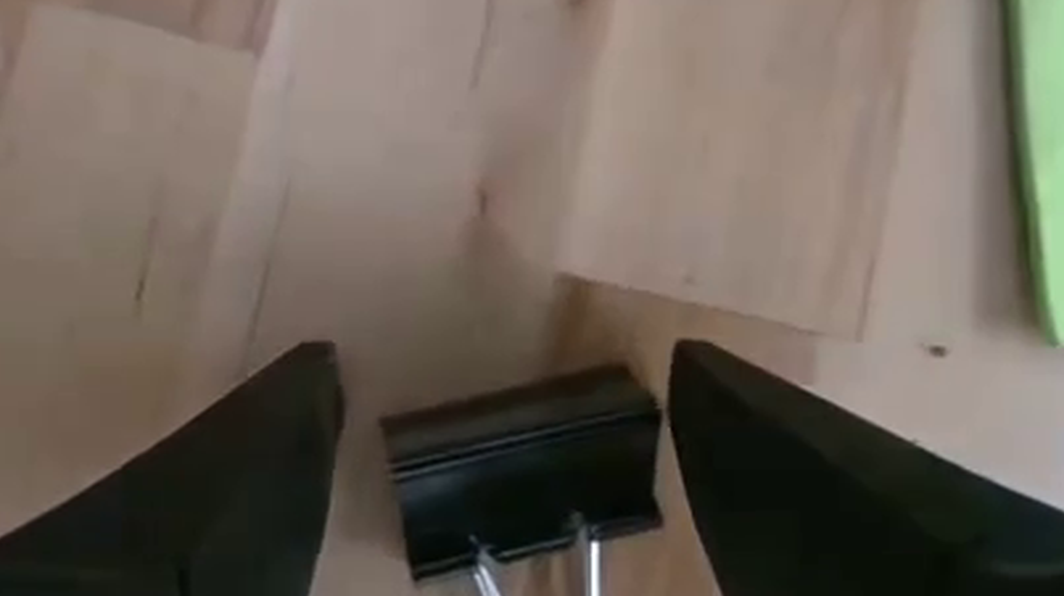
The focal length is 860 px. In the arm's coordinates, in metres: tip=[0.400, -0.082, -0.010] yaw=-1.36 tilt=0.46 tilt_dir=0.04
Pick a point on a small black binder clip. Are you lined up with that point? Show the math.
Small black binder clip: pixel (524, 465)
Spot straight below the gripper: (515, 371)
Offset right in the image ≈ 0.000 m
Offset up in the image ≈ -0.011 m
Image right, in the arm's axes = (cos(yaw), sin(yaw)) = (cos(-1.36), sin(-1.36)) = (0.209, -0.978)
Image up, in the arm's axes = (-sin(yaw), cos(yaw)) = (0.978, 0.209)
Move = offset right × image right + offset up × image up = 0.000 × (0.209, -0.978) + (-0.011) × (0.978, 0.209) = (-0.011, -0.002) m
Goal = tip + move = (0.400, -0.082) + (-0.011, -0.002) = (0.389, -0.084) m
Length of the move = √((-0.011)² + (-0.002)²) = 0.011 m
Lined up (within 0.02 m)? 0.011 < 0.02, so yes
